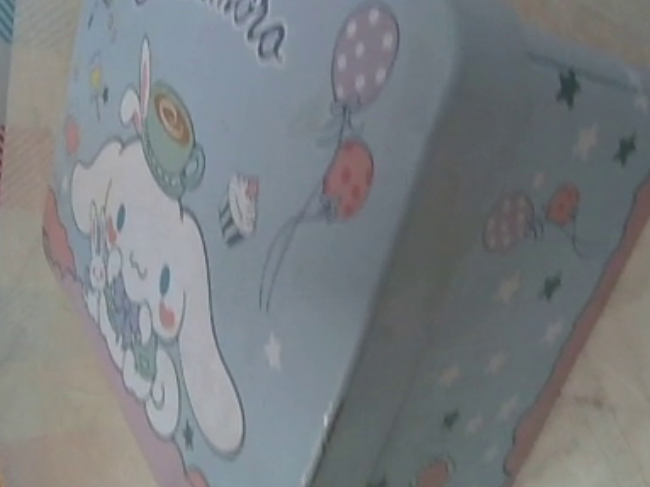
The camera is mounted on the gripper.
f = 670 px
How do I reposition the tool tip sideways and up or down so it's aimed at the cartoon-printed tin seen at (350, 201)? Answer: 0.004 metres right, then 0.026 metres up
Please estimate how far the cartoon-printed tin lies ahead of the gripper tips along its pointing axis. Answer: 0.031 metres
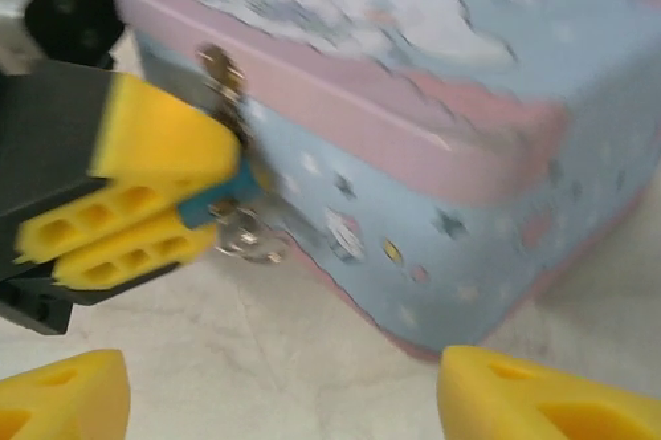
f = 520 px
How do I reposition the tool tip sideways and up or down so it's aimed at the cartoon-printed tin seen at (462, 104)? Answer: 0.037 metres right, then 0.039 metres up
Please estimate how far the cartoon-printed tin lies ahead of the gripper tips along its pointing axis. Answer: 0.035 metres
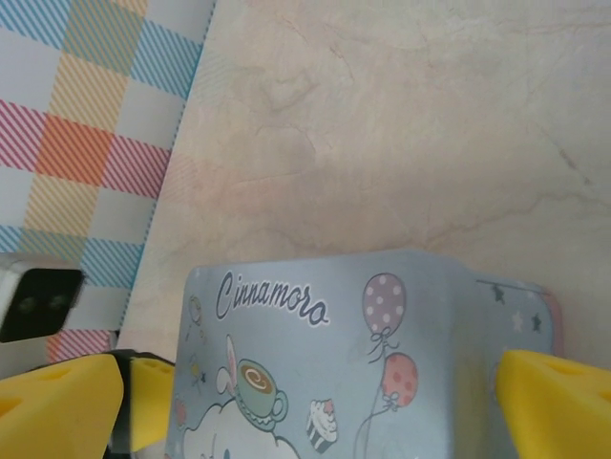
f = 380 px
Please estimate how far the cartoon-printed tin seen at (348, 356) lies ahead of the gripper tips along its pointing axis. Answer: 0.016 metres
